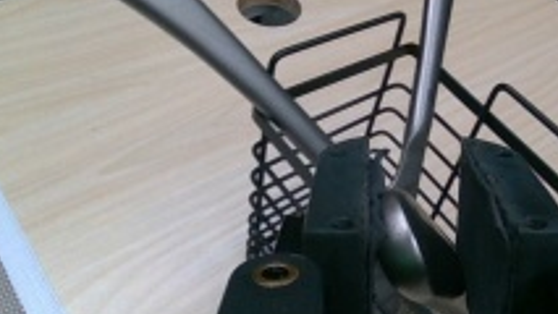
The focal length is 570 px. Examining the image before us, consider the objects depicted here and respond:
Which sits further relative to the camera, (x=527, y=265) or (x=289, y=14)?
(x=289, y=14)

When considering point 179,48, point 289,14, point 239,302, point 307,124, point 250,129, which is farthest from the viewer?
point 289,14

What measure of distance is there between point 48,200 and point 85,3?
169 millimetres

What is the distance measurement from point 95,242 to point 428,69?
197mm

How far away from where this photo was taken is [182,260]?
31.1cm

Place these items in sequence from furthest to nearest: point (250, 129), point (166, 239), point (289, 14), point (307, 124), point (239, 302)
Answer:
point (289, 14) → point (250, 129) → point (166, 239) → point (307, 124) → point (239, 302)

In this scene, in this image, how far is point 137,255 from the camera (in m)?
0.312

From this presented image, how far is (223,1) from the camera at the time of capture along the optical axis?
44.6 centimetres

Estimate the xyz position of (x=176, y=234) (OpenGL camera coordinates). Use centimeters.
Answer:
(-5.3, -4.2, -32.0)

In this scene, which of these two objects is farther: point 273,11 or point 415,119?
point 273,11

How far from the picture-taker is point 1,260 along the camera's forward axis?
0.306 meters

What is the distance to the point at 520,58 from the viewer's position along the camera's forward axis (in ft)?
1.422

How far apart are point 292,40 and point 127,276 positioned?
210mm

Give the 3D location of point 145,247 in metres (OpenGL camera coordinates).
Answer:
(-0.069, -0.048, -0.315)

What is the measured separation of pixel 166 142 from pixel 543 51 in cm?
30.7

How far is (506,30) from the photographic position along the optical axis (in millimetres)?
455

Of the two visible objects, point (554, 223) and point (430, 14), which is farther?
point (430, 14)

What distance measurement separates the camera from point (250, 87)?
0.194 m

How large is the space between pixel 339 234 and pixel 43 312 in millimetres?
253

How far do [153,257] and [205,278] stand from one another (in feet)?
0.098

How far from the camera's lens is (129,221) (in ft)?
1.063

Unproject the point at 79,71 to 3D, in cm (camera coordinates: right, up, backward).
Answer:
(-12.5, 5.5, -39.0)

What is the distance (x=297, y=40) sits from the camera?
16.77 inches
